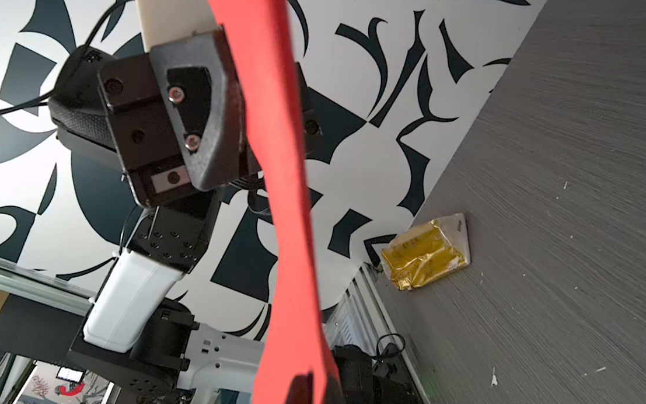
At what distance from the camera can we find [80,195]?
0.70 meters

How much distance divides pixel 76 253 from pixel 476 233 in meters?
0.71

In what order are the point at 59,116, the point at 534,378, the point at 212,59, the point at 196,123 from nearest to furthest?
1. the point at 212,59
2. the point at 196,123
3. the point at 59,116
4. the point at 534,378

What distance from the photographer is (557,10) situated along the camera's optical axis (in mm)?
628

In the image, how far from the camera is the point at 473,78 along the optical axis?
747mm

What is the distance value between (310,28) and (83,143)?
19.46 inches

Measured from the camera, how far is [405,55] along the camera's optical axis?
707 millimetres

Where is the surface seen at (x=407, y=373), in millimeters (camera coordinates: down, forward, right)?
(254, 649, 134)

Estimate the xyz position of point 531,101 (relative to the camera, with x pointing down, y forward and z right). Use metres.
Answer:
(-0.149, 0.612, 0.330)

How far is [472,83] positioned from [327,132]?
30.0cm

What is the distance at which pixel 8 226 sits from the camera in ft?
2.30

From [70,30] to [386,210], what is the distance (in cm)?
63.5

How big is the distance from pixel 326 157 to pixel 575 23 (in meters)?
0.46

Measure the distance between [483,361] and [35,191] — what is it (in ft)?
2.49

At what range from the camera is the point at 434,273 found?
0.64 metres

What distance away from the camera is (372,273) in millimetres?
862

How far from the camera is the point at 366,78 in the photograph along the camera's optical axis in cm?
71.2

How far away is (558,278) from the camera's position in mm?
477

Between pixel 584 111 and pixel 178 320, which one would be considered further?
pixel 584 111

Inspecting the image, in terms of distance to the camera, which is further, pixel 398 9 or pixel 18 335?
pixel 18 335

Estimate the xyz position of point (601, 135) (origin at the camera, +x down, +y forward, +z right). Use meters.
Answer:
(-0.078, 0.484, 0.348)

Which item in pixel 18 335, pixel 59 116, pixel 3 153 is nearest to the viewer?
pixel 59 116

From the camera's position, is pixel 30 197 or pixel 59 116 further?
pixel 30 197
